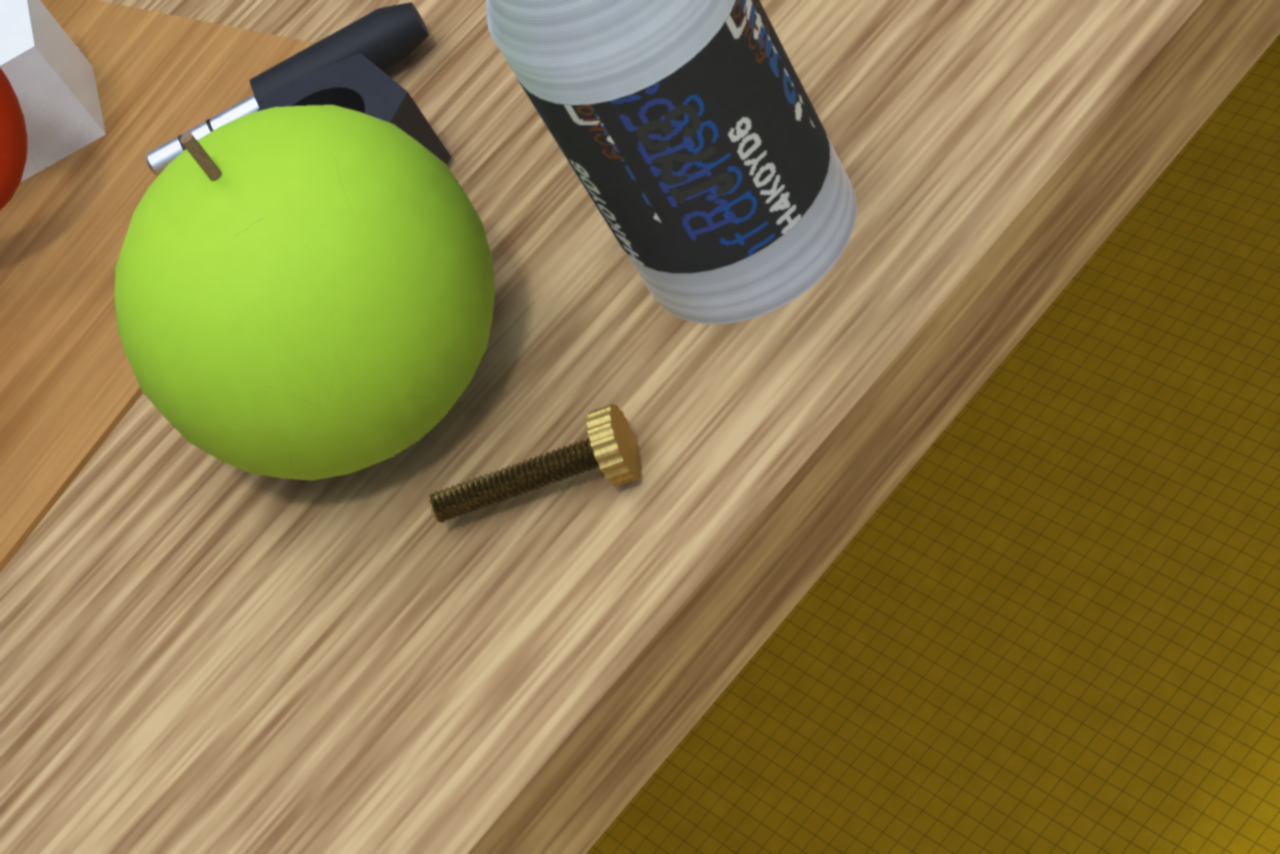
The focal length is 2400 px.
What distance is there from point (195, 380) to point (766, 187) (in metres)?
0.108

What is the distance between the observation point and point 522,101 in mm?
521

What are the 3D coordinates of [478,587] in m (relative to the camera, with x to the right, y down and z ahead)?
(-0.029, 0.029, 0.438)

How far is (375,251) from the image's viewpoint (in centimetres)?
42.6

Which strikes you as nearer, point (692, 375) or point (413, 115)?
point (692, 375)

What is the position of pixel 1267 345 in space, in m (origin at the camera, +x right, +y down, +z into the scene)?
(0.352, -0.046, 1.349)

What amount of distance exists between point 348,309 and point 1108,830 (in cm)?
86.0

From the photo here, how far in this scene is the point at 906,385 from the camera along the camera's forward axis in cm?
43.8

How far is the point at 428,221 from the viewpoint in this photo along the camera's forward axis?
43.4cm

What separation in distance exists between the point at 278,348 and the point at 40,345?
0.434 ft

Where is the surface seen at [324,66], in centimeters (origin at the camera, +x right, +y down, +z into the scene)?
(-7.1, -8.1, 53.7)

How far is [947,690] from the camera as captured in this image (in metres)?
1.295

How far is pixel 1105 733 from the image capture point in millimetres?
1239

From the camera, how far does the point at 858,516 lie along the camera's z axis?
0.442 meters

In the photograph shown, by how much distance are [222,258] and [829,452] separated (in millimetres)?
113

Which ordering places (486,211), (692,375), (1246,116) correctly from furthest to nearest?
(1246,116) > (486,211) > (692,375)

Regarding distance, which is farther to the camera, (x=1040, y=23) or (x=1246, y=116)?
(x=1246, y=116)

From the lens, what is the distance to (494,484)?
1.439 ft

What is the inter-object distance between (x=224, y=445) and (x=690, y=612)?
92 millimetres

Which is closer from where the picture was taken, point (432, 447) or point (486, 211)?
point (432, 447)

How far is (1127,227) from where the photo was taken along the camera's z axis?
144.7cm

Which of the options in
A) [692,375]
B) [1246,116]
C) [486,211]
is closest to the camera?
[692,375]

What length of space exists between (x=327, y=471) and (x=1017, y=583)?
0.915m
